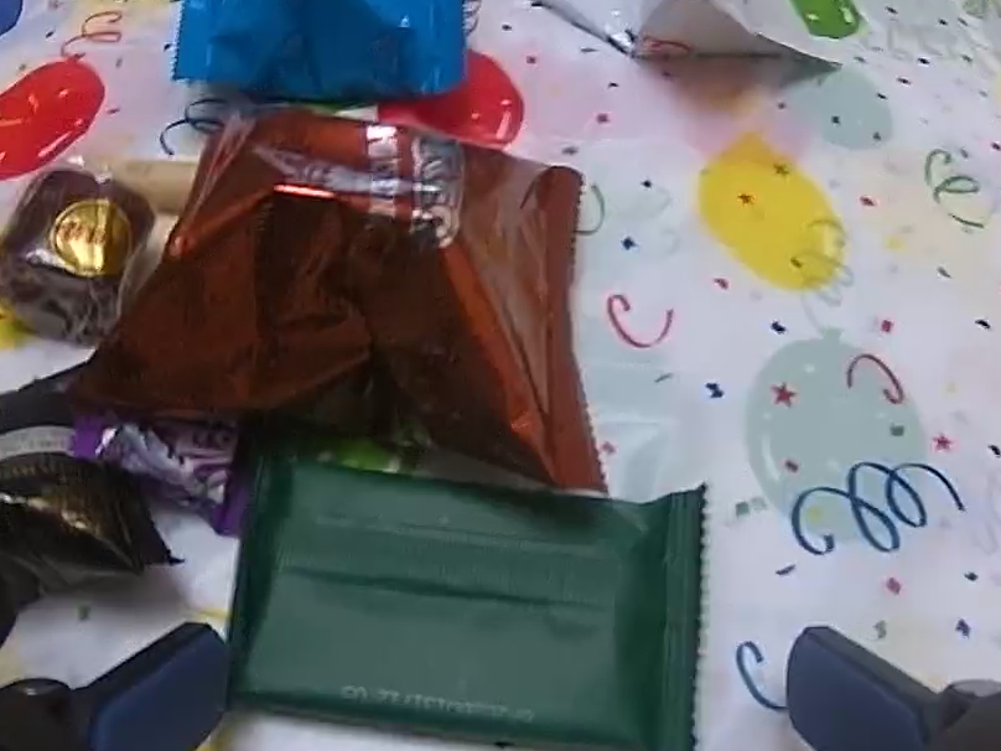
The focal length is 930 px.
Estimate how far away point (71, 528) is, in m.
0.151
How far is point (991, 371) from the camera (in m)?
0.209
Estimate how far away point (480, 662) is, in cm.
15.8
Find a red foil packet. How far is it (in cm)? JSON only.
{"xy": [348, 278], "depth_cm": 15.7}
